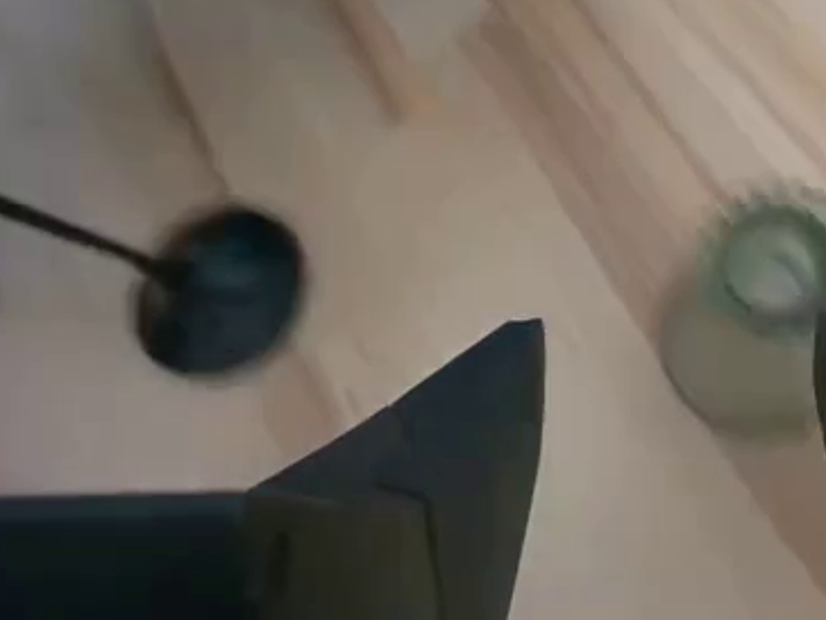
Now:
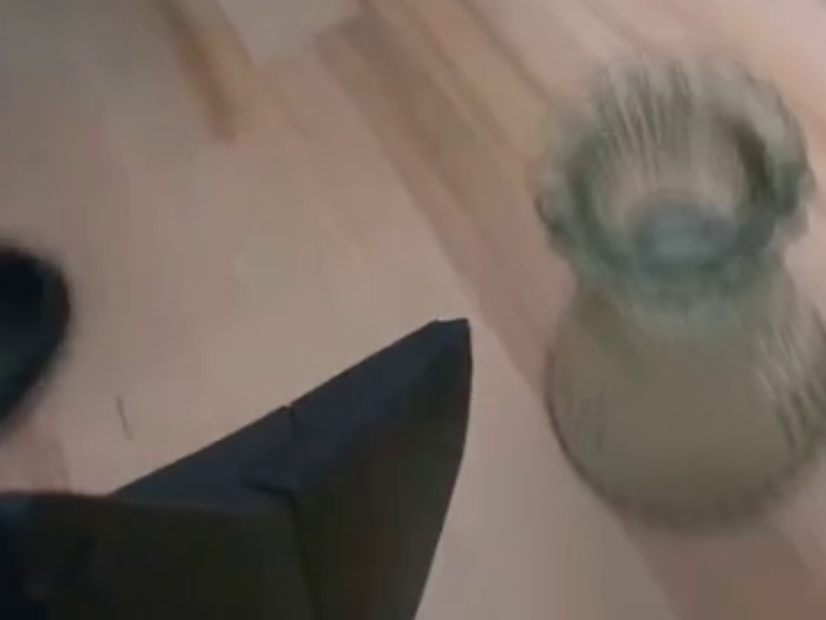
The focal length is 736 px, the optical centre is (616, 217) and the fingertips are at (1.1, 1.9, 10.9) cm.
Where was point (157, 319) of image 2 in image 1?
[370, 270]
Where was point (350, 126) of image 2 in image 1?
[495, 119]
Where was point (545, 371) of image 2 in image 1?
[657, 329]
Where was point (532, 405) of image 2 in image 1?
[647, 351]
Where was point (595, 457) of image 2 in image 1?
[691, 390]
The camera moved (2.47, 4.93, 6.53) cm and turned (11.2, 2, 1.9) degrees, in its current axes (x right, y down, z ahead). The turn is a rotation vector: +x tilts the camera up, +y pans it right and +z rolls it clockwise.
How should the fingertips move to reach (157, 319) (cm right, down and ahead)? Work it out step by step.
Same point in image 1: (370, 270)
Lens distortion: small
Without the rotation = (370, 270) rotated by (-11.2, -2, -1.9) degrees = (336, 429)
Shift in x = 336 − 157 = 179 px
Pixels from centre = 336 − 616 = -280 px
Depth = (focal length × move right − pixels from centre × move ahead) ÷ shift = (736 × 2.47 − (-280) × 6.53) ÷ 179 = (1817.92 − (-1828.4)) ÷ 179 = 3646.32 ÷ 179 = 20.4 cm
Right of the camera ≈ -12.9 cm
Down from the camera ≈ 2.9 cm
From the fingertips = (right, down, depth) − fingertips = (-12.9, 2.9, 20.4) − (1.1, 1.9, 10.9) = (-14.0, 1.0, 9.5) cm
Between the fingers? no
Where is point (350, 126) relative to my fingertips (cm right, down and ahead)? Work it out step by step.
Same point in image 1: (495, 119)
Lens distortion: small
Without the rotation = (495, 119) rotated by (-11.2, -2, -1.9) degrees = (468, 268)
Shift in y = 268 − 126 = 142 px
Pixels from centre = 268 − 217 = 51 px
Depth = (focal length × move down − pixels from centre × move ahead) ÷ shift = (736 × 4.93 − 51 × 6.53) ÷ 142 = (3628.48 − 333.03) ÷ 142 = 3295.45 ÷ 142 = 23.2 cm
Right of the camera = (x − centre x) × depth ÷ focal length = (350 − 616) × 23.2 ÷ 736 = -8.4 cm
Down from the camera = (y − centre y) × depth ÷ focal length = (126 − 217) × 23.2 ÷ 736 = -2.9 cm
From the fingertips = (right, down, depth) − fingertips = (-8.4, -2.9, 23.2) − (1.1, 1.9, 10.9) = (-9.5, -4.8, 12.3) cm
Between the fingers? no
